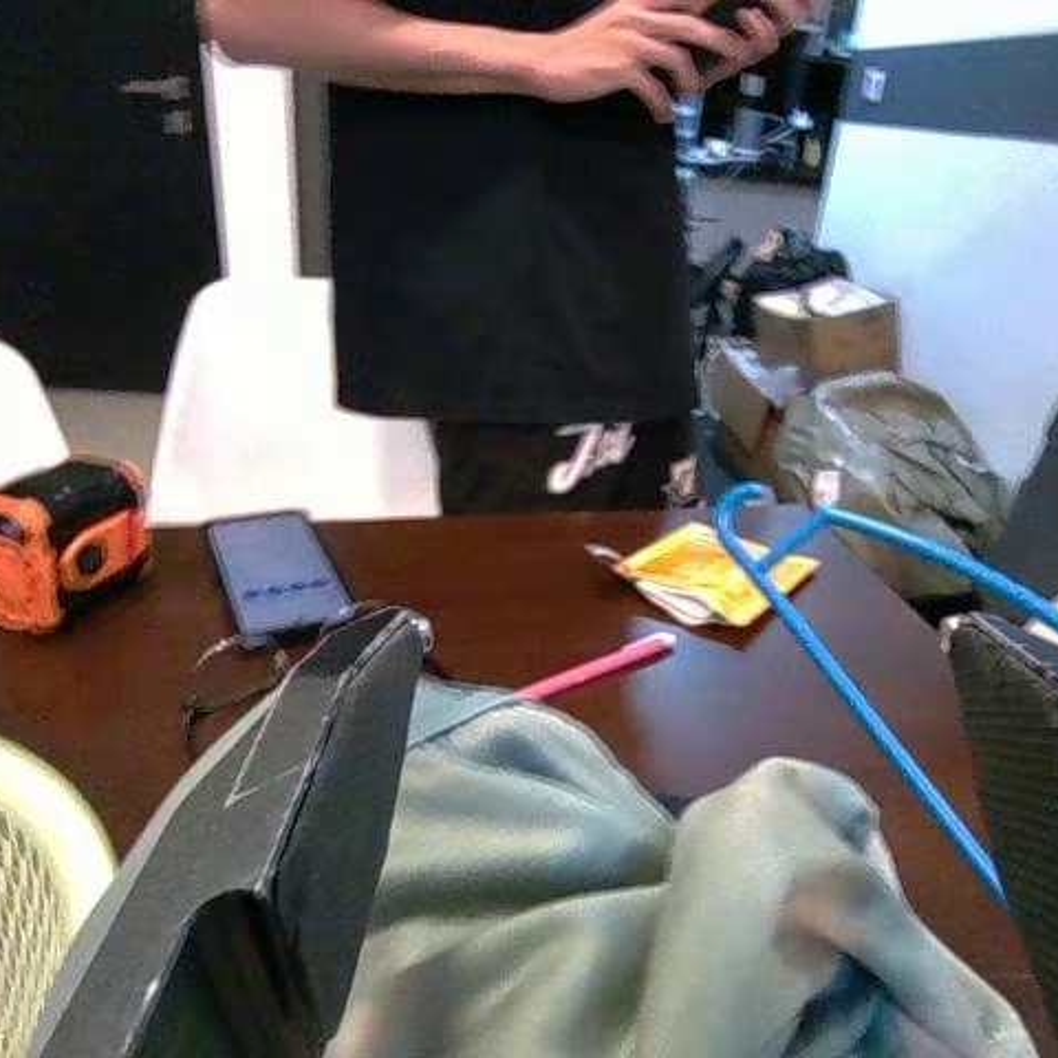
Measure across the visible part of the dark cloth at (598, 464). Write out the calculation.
Physical span ≈ 27.9 cm
Opposite edges: (440, 469), (696, 462)
Span in pixels = √((696 − 440)² + (469 − 462)²) = 256 px
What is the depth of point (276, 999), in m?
0.072
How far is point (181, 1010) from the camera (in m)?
0.062
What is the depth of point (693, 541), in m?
0.740
